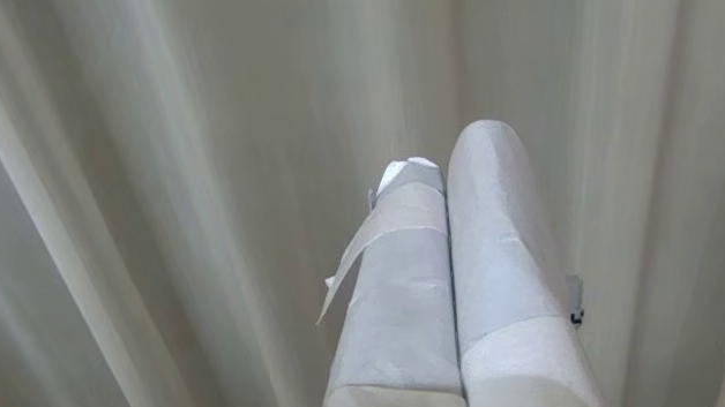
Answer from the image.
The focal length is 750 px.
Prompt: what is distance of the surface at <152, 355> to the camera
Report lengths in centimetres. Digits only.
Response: 79.7

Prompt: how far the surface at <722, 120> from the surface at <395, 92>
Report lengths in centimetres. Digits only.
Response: 26.2

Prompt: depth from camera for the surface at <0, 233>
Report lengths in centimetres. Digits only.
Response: 73.3

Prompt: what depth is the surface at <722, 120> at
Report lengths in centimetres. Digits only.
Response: 58.2

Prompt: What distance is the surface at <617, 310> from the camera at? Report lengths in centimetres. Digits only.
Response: 65.4

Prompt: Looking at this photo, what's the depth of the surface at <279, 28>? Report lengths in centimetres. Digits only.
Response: 56.1

